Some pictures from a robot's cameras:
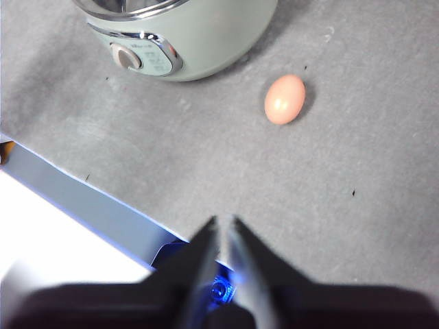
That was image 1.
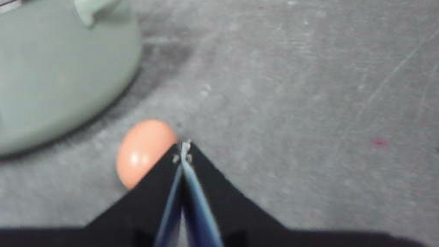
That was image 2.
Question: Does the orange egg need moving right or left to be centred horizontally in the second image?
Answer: Right

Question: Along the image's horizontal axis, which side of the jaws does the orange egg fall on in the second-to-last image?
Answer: Right

